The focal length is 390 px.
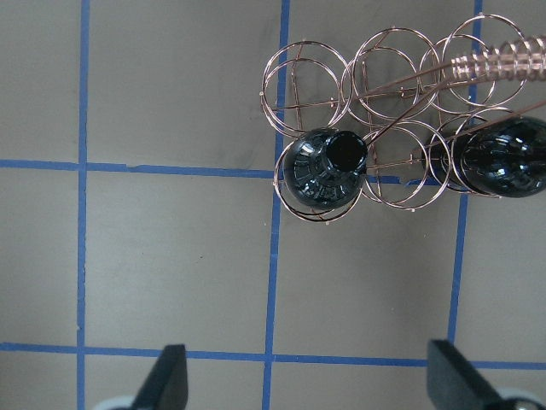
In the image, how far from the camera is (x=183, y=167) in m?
0.492

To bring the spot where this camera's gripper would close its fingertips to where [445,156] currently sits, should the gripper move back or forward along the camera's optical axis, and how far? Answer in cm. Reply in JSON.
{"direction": "forward", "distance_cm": 24.5}

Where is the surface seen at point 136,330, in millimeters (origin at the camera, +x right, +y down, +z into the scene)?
(-184, 166, 509)

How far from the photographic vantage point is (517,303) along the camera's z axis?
51.3 cm

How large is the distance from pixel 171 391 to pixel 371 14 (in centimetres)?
48.2

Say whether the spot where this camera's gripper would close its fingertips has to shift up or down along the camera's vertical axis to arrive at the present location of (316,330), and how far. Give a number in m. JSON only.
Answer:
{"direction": "down", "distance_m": 0.107}

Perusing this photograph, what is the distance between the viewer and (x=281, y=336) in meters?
0.512

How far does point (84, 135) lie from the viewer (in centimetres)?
48.7

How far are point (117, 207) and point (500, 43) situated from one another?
52.0cm

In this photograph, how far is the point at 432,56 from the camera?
0.482 meters

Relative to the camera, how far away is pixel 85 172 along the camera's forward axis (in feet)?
1.610

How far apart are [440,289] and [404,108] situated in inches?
9.30

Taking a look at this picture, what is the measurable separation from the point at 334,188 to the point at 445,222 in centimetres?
25.4

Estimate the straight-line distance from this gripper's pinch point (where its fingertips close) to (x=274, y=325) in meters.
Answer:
0.365

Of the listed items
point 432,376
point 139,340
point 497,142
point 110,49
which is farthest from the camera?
point 139,340

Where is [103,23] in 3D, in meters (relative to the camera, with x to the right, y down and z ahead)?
(-0.211, -0.216, 0.475)

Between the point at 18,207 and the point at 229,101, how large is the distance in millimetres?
297

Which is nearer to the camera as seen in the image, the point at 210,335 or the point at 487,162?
the point at 487,162

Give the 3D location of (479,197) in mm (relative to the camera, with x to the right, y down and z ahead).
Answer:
(256, -6, 500)

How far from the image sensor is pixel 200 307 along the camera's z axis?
0.507 meters

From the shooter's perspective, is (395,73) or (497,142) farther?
(395,73)

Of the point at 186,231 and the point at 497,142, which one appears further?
the point at 186,231

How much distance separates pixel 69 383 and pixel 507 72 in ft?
1.920

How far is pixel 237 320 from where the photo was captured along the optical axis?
510 millimetres

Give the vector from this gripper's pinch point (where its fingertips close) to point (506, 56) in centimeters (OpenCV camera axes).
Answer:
(9.2, -12.6, 1.7)

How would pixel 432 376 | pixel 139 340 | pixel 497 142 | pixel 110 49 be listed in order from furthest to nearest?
pixel 139 340, pixel 110 49, pixel 497 142, pixel 432 376

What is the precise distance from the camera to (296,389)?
519 millimetres
